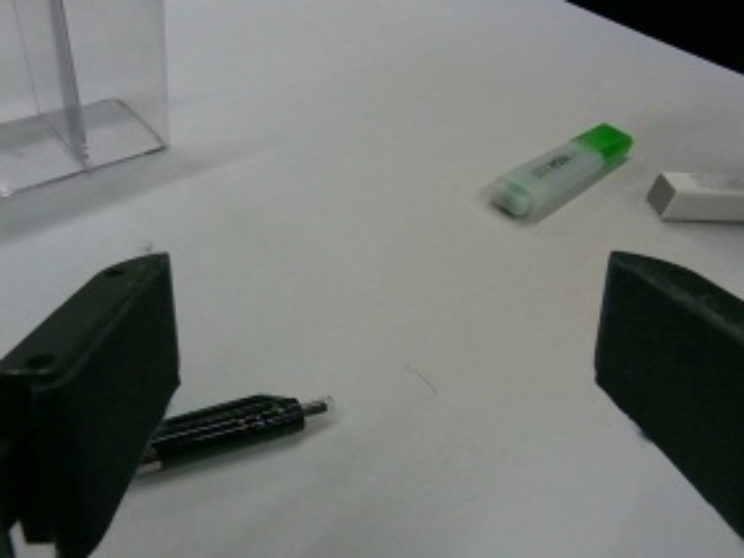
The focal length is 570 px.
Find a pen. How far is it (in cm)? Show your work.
Position in the image: (255, 420)
Edges: (225, 405), (237, 445)
Size in pixels = √((237 − 225)² + (445 − 405)²) = 42 px
Physical size ≈ 1.2 cm
Depth = focal length × physical size ÷ size in pixels = 570 × 1.2 ÷ 42 = 16.3 cm
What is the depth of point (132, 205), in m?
0.245
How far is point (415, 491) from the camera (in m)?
0.168
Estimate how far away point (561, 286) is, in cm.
24.8
